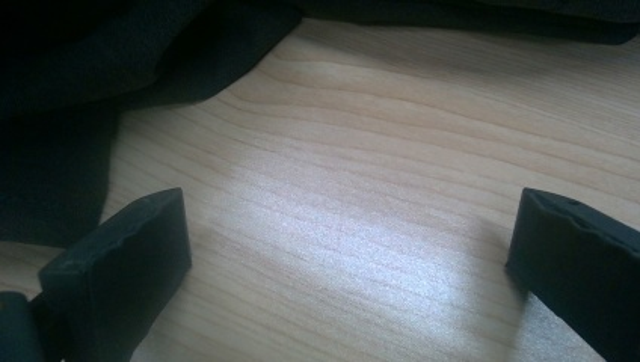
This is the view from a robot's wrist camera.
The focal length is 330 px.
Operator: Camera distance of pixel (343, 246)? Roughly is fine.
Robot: 10 cm, roughly.
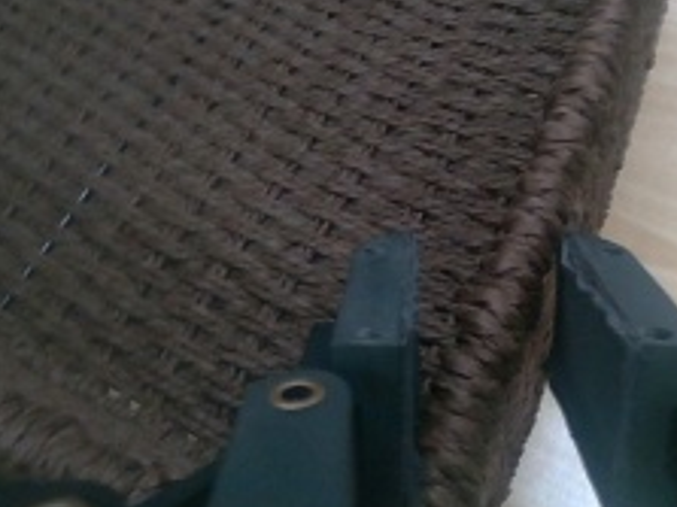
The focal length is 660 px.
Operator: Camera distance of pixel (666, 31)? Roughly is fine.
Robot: 25 cm, roughly.
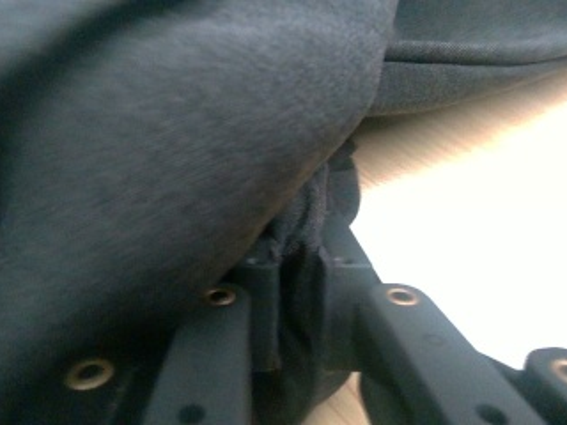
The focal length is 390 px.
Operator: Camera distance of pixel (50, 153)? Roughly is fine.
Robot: 6 cm, roughly.
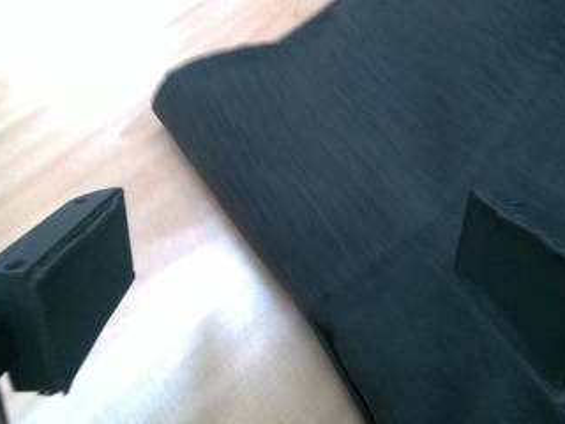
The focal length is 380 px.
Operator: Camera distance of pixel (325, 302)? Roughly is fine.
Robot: 16 cm, roughly.
